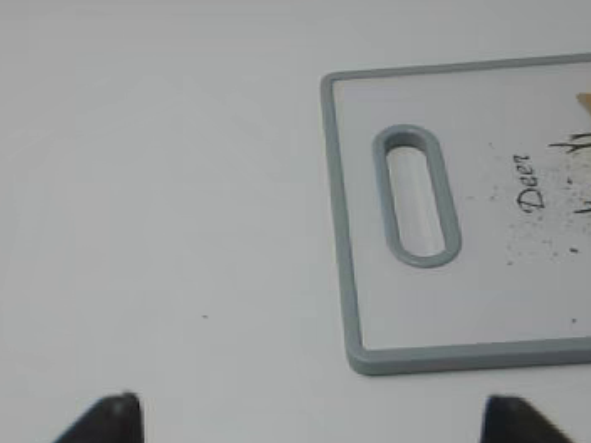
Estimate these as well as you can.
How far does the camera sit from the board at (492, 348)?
15.7 inches.
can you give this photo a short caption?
a white cutting board with a grey rim and a slot handle lies on a white surface.
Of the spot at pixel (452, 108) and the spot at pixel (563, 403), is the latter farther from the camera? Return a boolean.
False
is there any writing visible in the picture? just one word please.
yes
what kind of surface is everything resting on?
it's a plain, smooth white surface, like a tabletop.
